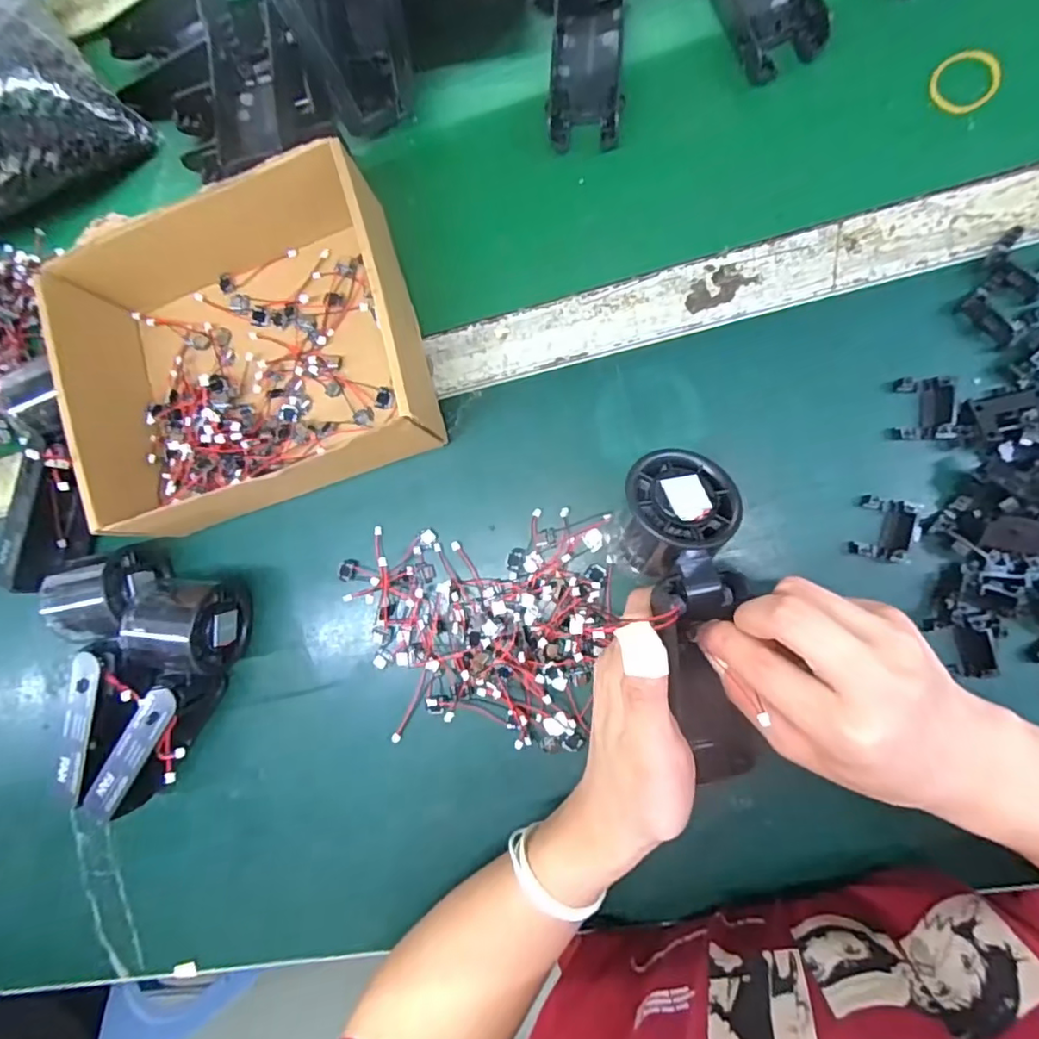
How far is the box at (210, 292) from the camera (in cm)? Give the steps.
Endpoints: (56, 401), (405, 278)
True span ≈ 23.7 cm
Span in pixels = sqrt((405 - 56)^2 + (401 - 278)^2) = 370 px
Focal length ≈ 590 px
Depth = focal length * true span / span in pixels = 590 * 23.7 / 370 = 37.8 cm
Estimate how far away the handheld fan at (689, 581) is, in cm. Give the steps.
Endpoints: (676, 449), (701, 781)
True span ≈ 16.5 cm
Span in pixels = sqrt((701 - 676)^2 + (781 - 449)^2) = 333 px
Depth = focal length * true span / span in pixels = 590 * 16.5 / 333 = 29.2 cm
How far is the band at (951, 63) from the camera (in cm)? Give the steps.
Endpoints: (927, 84), (1001, 84)
True span ≈ 4.3 cm
Span in pixels = 1001 - 927 = 74 px
Depth = focal length * true span / span in pixels = 590 * 4.3 / 74 = 34.3 cm
